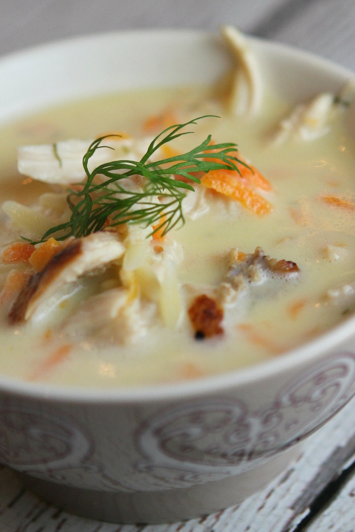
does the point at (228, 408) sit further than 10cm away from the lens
Yep
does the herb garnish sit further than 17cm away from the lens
Yep
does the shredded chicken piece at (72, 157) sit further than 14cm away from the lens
Yep
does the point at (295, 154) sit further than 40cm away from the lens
Nope
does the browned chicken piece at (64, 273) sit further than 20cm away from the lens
Yep
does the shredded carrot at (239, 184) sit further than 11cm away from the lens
Yep
